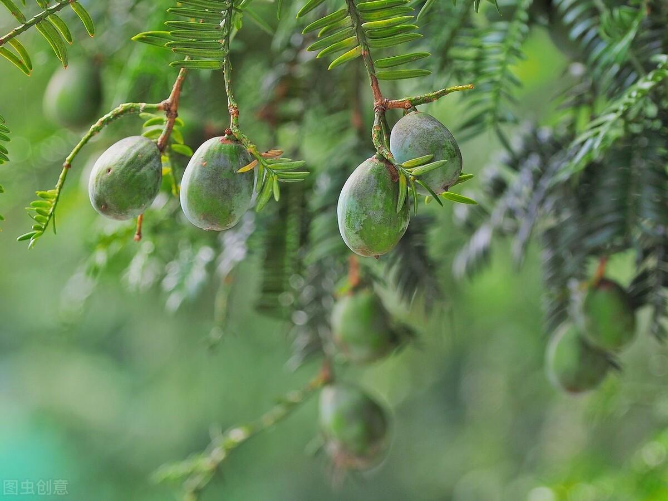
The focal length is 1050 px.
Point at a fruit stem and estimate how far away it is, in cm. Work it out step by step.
Location: (84, 141)
Edges: (28, 247), (131, 103)
Size in the image = sqrt((131 - 28)**2 + (247 - 103)**2) = 177 px
True size ~ 5.5 cm
Depth = focal length * true size / size in the image = 1050 * 5.5 / 177 = 32.6 cm
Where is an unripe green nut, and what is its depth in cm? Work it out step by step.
Location: (371, 209)
Edges: (371, 255), (373, 157)
Size in the image = sqrt((373 - 371)**2 + (255 - 157)**2) = 98 px
True size ~ 2.8 cm
Depth = focal length * true size / size in the image = 1050 * 2.8 / 98 = 30.0 cm
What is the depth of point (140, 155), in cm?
32.7
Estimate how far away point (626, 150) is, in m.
0.444
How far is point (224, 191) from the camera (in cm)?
31.3
